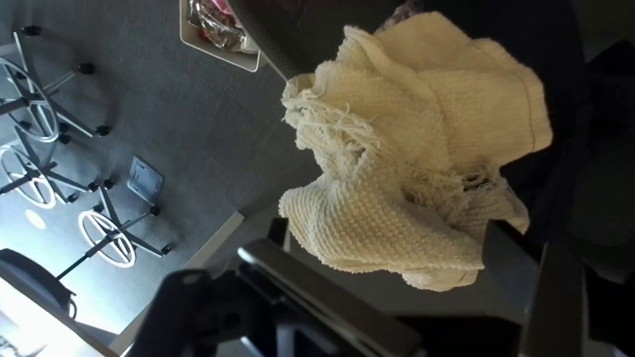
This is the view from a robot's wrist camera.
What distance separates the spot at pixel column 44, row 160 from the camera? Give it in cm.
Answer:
247.8 centimeters.
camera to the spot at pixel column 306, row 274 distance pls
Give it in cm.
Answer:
10.3 centimeters.
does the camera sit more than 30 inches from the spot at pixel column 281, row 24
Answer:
No.
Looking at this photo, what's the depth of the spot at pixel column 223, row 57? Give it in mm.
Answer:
1499 millimeters.
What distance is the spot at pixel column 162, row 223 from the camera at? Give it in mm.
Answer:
2531 millimeters.
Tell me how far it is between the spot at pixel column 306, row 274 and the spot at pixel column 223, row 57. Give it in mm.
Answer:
1545 millimeters.
